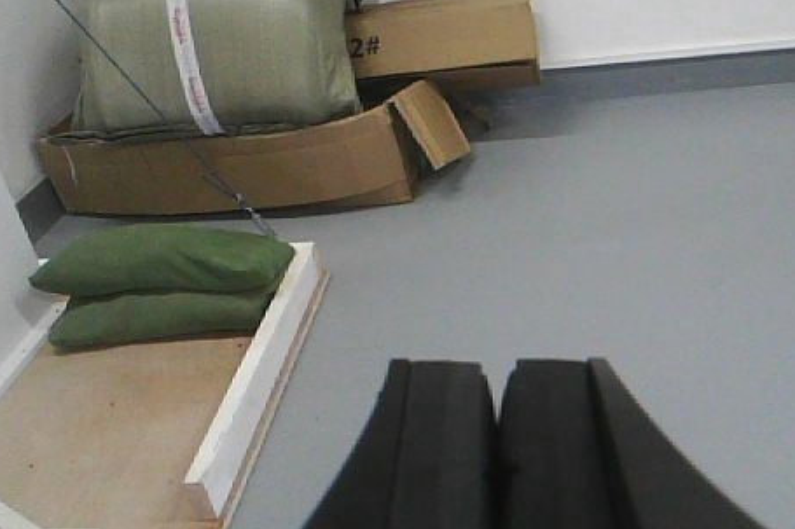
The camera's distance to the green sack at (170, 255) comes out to 5.3 ft.
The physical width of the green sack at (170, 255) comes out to 0.4 ft.
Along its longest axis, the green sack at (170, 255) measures 1.5 ft.
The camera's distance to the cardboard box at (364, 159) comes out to 6.6 ft.
